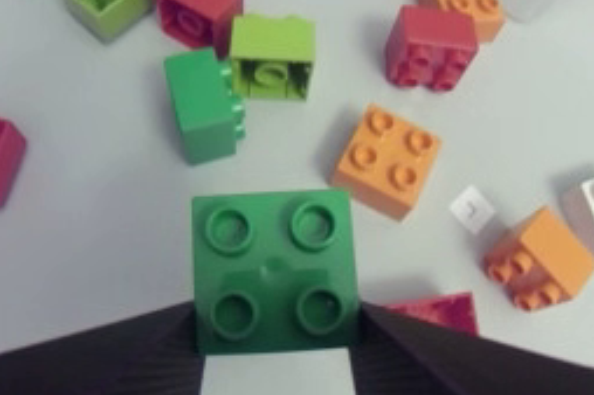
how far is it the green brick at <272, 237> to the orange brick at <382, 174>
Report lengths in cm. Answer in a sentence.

I'd say 10.0 centimeters.

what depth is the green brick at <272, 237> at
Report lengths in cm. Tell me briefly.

9.7 centimeters or so.

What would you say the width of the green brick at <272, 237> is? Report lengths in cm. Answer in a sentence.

It measures about 2.9 centimeters.

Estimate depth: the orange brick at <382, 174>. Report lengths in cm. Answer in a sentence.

It's about 18.9 centimeters away.

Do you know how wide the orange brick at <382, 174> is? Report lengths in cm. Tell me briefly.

3.0 centimeters or so.

